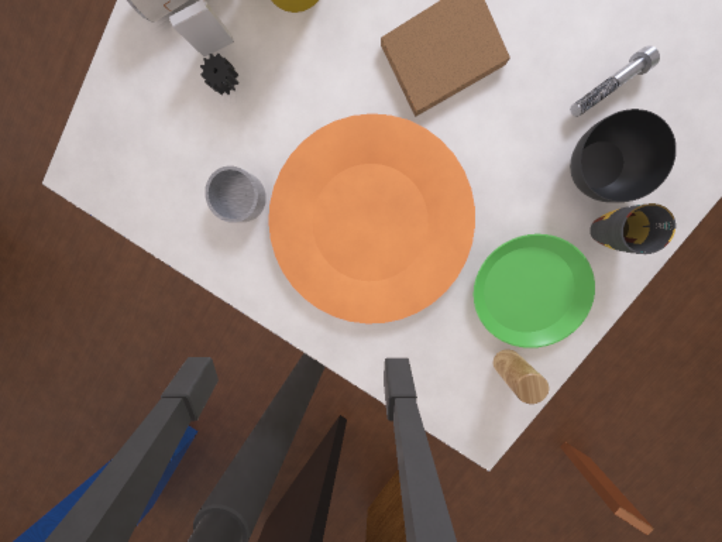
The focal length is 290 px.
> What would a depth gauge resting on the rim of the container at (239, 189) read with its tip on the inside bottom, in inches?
~0.9 inches
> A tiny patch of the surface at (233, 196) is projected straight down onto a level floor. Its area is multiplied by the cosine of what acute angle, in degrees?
~0 deg
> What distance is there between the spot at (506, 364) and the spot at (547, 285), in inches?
~4.4 inches
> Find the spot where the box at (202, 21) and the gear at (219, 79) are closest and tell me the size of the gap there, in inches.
~0.6 inches
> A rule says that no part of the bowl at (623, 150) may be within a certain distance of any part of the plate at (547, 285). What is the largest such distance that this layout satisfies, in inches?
~2.0 inches
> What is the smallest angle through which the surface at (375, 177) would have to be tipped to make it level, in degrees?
~0 deg
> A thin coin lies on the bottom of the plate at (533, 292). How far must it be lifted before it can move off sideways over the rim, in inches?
~0.4 inches
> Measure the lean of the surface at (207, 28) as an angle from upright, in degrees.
~0 deg
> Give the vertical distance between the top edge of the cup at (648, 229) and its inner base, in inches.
~2.2 inches
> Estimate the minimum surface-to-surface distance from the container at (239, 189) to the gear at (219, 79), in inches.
~3.7 inches
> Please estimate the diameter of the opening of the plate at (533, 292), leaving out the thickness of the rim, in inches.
~5.5 inches
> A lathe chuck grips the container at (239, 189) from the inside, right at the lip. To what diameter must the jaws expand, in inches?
~2.3 inches
